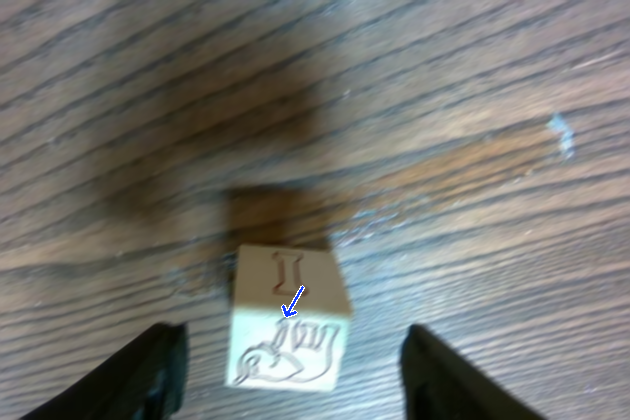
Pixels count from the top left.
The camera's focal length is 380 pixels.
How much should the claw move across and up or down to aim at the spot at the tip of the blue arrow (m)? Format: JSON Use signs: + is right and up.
{"right_m": 0.002, "up_m": 0.008}
